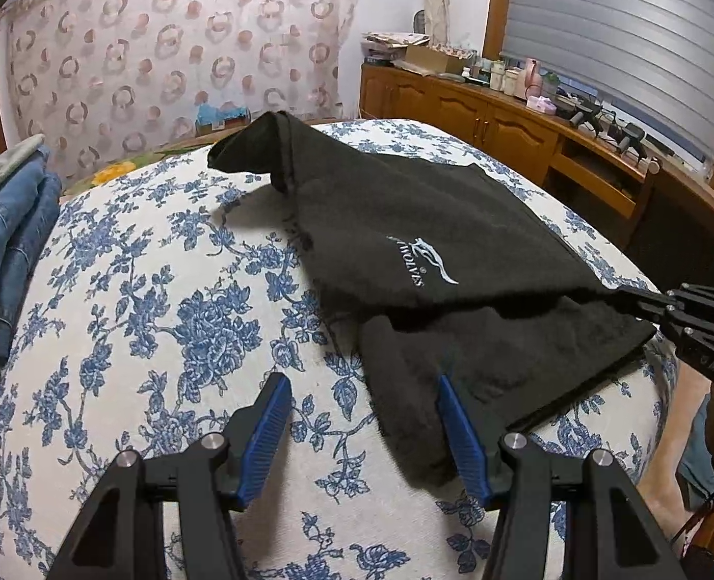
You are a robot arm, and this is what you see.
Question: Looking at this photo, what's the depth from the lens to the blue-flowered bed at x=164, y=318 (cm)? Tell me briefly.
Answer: The blue-flowered bed at x=164, y=318 sits 15.2 cm from the camera.

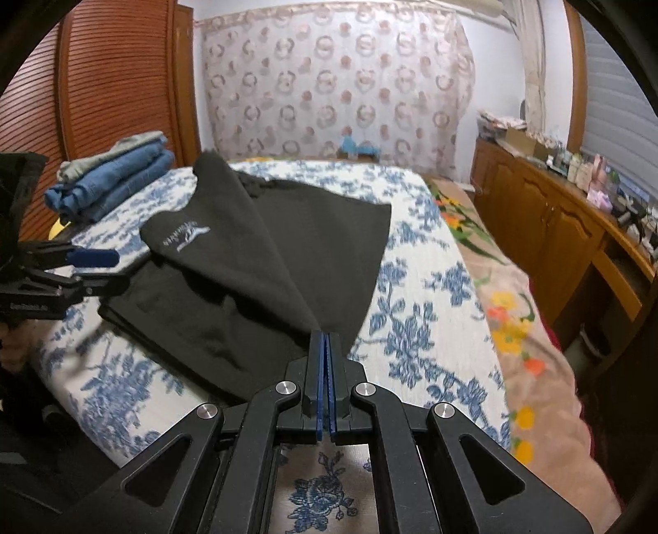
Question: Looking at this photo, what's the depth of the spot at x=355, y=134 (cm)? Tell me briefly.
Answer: The spot at x=355, y=134 sits 184.7 cm from the camera.

